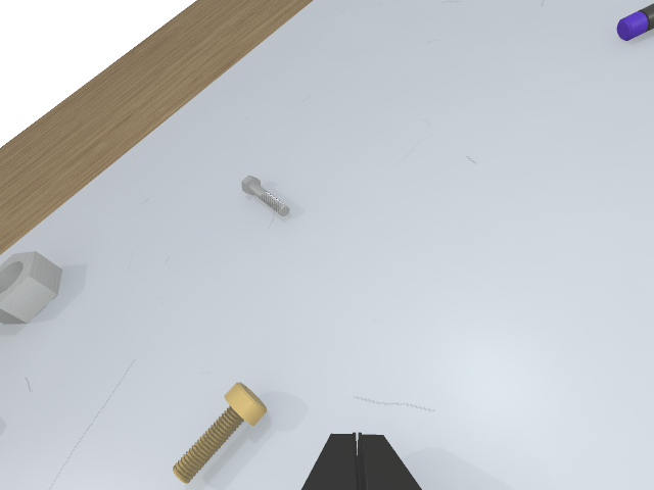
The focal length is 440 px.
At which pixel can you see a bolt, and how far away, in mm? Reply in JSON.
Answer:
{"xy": [221, 430], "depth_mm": 151}

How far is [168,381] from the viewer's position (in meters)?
0.187

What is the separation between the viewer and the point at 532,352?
13.7 centimetres

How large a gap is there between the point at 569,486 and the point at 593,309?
53mm

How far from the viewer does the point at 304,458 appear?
0.144 m

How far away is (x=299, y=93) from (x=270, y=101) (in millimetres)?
24

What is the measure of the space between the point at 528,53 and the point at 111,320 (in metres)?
0.260

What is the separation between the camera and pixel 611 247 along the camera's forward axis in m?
0.148

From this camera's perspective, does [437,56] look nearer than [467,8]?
Yes

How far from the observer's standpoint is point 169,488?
15.6 centimetres

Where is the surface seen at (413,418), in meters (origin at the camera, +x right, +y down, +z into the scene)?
(0.027, 0.055, 0.139)

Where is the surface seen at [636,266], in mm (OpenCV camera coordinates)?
(100, 7, 141)

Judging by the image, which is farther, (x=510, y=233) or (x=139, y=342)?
(x=139, y=342)

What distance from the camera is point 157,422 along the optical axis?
6.94 inches

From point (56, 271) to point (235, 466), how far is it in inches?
7.57

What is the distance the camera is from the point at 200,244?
23.8 cm

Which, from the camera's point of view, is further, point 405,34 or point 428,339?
point 405,34

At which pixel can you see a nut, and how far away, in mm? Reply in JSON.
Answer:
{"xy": [27, 287], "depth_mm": 249}

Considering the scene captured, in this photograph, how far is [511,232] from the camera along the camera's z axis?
0.167 meters
